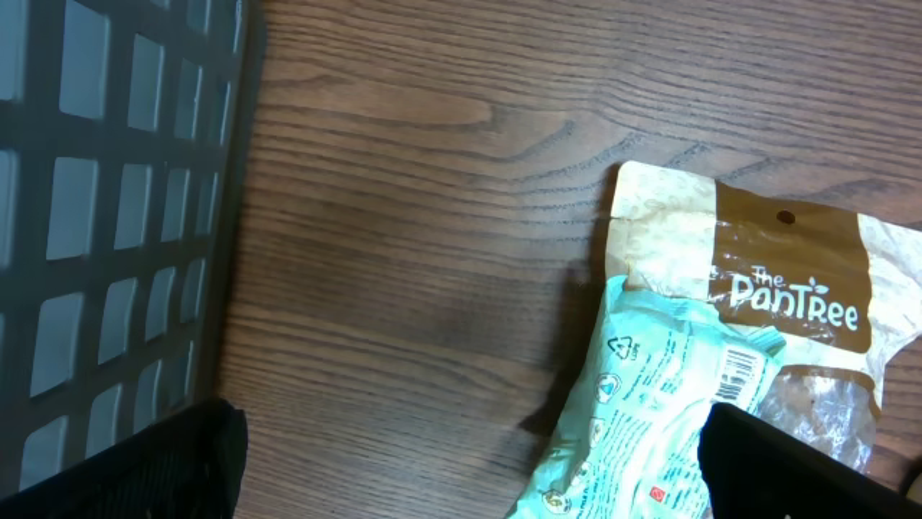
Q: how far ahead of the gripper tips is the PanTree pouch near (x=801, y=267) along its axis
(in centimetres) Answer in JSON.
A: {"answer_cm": 10.4}
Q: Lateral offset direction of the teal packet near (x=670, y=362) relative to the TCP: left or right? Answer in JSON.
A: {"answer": "right"}
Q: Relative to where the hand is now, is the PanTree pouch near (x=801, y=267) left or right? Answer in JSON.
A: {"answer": "right"}
